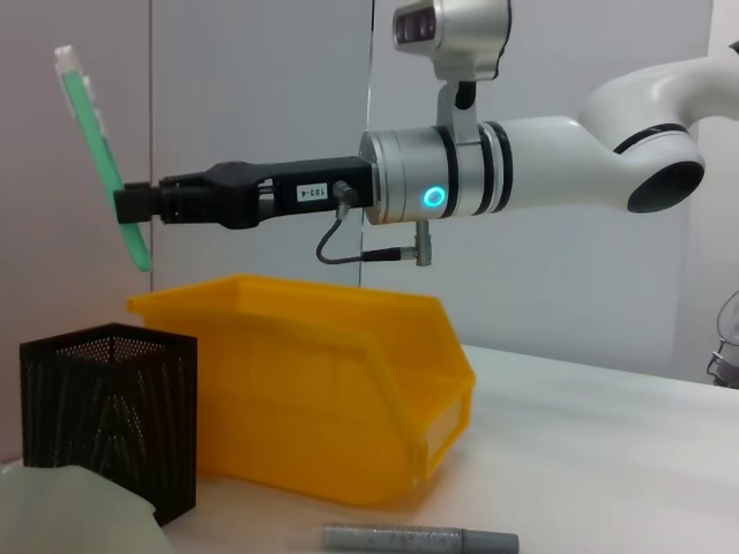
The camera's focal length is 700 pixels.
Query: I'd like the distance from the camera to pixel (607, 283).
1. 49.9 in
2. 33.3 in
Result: 2
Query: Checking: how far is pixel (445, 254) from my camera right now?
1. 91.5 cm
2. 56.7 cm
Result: 1
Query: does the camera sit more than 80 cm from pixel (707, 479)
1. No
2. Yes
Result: 1
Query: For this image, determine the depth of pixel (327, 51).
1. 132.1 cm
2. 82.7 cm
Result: 2
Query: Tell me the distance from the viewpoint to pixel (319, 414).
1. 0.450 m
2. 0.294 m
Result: 1
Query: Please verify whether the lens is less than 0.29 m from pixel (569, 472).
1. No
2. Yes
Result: 1
